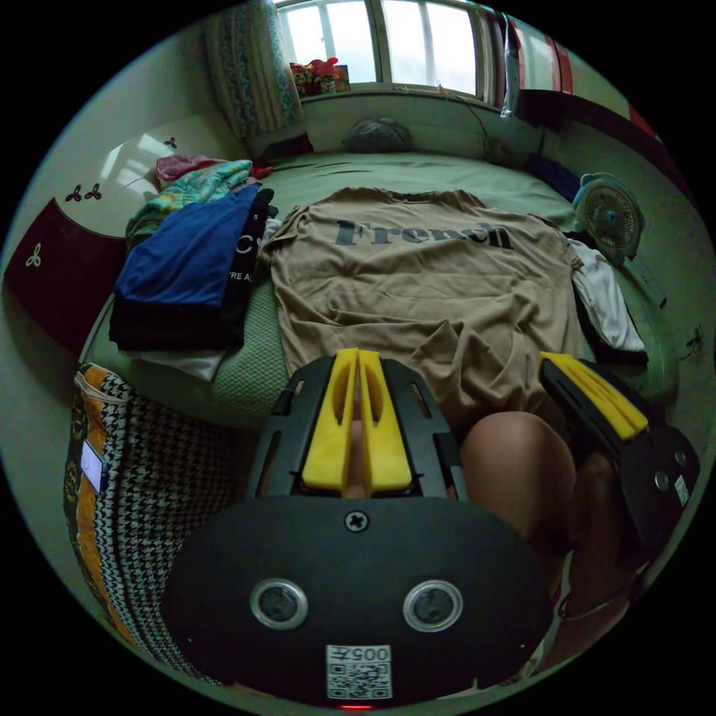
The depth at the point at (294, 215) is 559 millimetres.
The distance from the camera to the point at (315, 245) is 515 millimetres.
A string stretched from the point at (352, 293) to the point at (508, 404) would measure 387 millimetres.
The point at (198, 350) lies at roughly 398 millimetres from the camera.
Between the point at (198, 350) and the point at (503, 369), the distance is 638 millimetres.
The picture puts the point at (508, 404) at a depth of 314 millimetres.
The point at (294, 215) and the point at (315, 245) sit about 186 millimetres from each other.
